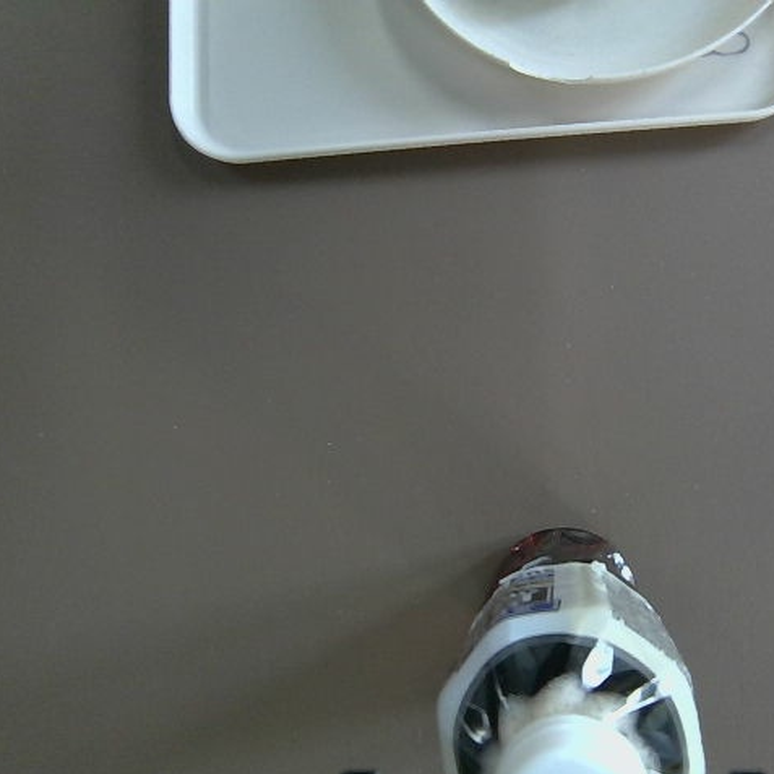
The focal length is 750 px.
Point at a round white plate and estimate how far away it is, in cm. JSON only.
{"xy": [571, 41], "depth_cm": 35.1}
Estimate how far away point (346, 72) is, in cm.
36.3
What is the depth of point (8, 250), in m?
0.374
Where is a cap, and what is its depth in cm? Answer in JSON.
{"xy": [565, 745], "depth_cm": 14.2}
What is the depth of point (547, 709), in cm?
15.5
